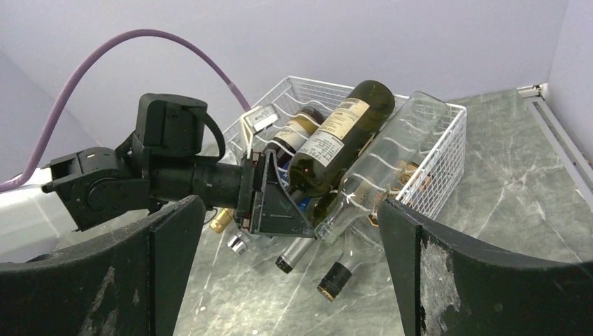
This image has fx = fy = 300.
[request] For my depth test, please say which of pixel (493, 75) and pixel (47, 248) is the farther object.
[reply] pixel (493, 75)
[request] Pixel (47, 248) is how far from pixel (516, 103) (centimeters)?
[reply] 76.5
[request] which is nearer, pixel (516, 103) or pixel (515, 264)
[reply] pixel (515, 264)
